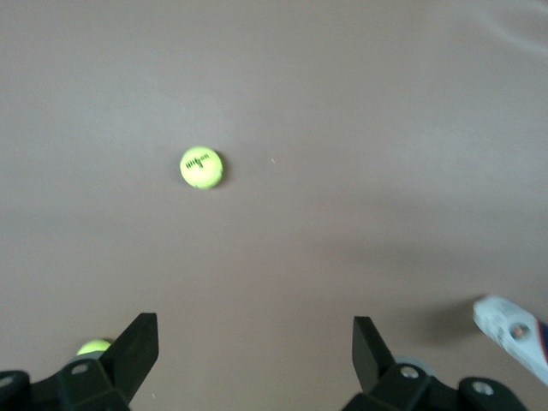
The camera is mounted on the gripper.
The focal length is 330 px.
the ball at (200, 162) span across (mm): 71
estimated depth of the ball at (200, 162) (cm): 53.7
